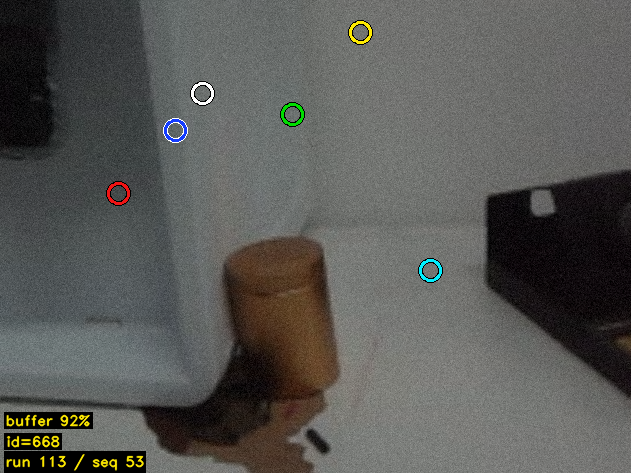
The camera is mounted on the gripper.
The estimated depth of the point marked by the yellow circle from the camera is 0.641 meters.
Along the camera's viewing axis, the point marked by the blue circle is 0.424 meters out.
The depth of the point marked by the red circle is 0.473 meters.
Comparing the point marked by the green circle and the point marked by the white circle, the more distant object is the point marked by the green circle.
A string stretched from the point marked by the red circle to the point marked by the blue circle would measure 0.065 meters.
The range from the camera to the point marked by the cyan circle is 0.610 meters.
